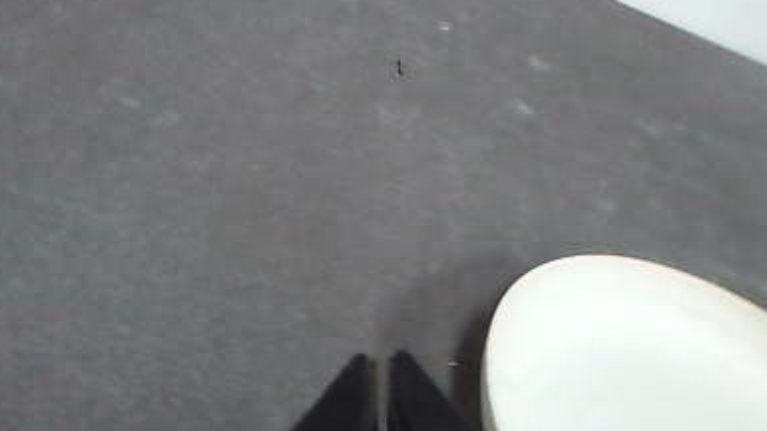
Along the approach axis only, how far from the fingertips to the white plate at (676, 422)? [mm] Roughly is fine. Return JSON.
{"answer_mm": 175}
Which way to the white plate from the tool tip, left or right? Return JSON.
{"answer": "right"}
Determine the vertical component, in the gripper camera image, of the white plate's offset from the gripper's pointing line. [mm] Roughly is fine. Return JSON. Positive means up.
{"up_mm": -135}
